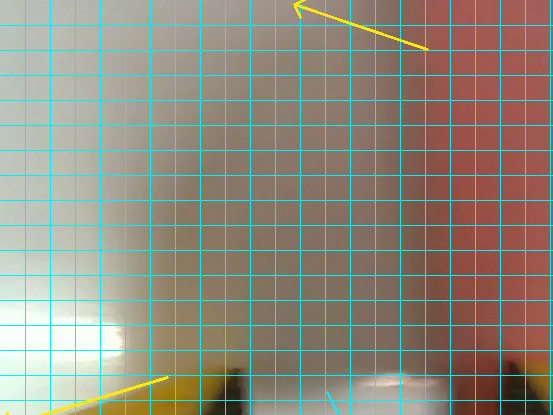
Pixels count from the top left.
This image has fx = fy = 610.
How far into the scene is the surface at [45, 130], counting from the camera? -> The surface at [45, 130] sits about 9.6 cm away.
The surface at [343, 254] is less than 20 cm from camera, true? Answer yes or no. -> yes
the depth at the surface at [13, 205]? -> About 9.9 cm from the camera.
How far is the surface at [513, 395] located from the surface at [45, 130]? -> They're about 8.0 cm apart.
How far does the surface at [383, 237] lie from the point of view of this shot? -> About 9.7 cm.
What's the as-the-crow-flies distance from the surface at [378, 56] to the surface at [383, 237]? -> roughly 2.9 cm
